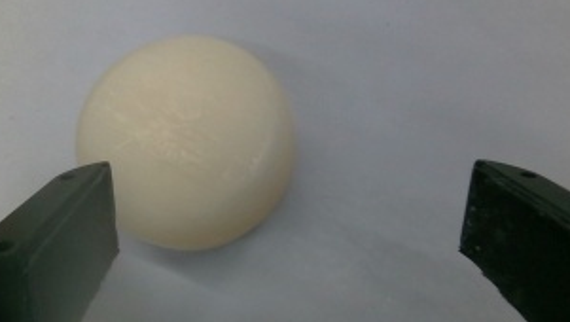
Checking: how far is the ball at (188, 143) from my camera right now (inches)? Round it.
5 inches.

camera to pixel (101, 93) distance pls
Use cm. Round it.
12 centimetres.

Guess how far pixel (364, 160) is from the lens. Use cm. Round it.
15 centimetres.

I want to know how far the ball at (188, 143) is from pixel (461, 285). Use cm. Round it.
10 centimetres.

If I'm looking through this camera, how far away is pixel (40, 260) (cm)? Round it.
6 centimetres.

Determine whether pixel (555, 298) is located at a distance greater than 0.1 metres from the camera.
Nope.

